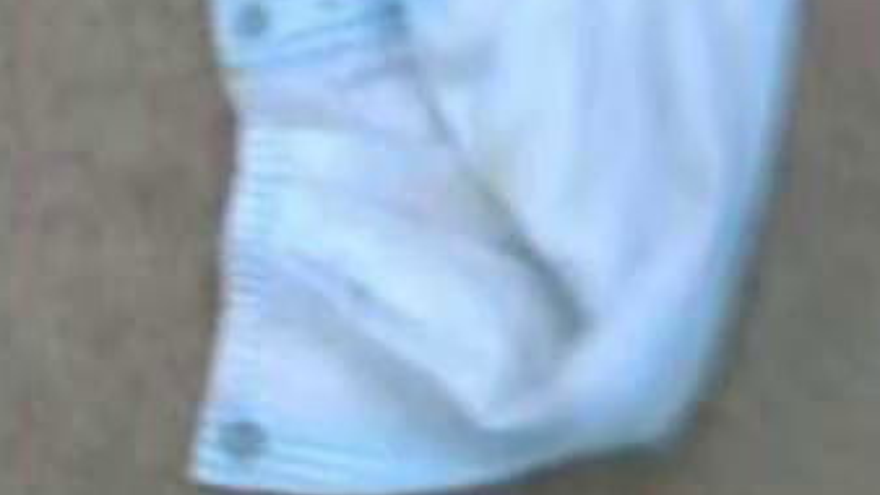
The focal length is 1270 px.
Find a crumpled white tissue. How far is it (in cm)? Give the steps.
Position in the image: (508, 157)
Edges: (228, 98), (777, 156)
Size in pixels = √((777 − 228)² + (156 − 98)²) = 552 px
True size ≈ 9.8 cm
Distance = focal length × true size ÷ size in pixels = 1270 × 9.8 ÷ 552 = 22.5 cm
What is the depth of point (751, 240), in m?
0.230
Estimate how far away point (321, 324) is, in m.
0.219
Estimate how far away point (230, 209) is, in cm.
22.9
